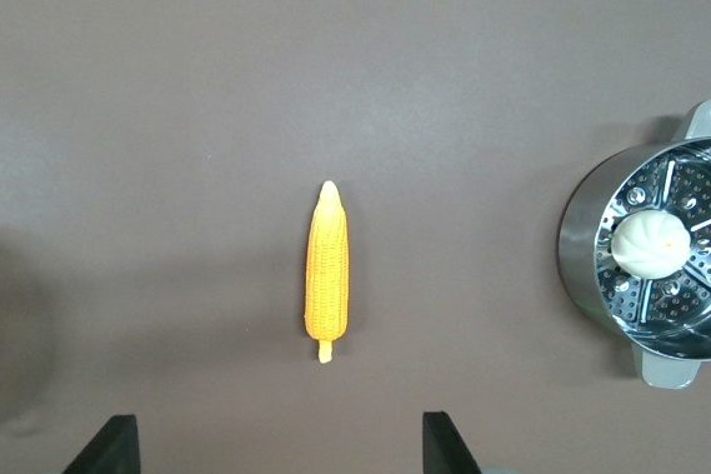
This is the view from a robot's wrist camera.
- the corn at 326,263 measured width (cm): 5
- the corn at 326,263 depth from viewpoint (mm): 545
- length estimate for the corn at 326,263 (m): 0.21
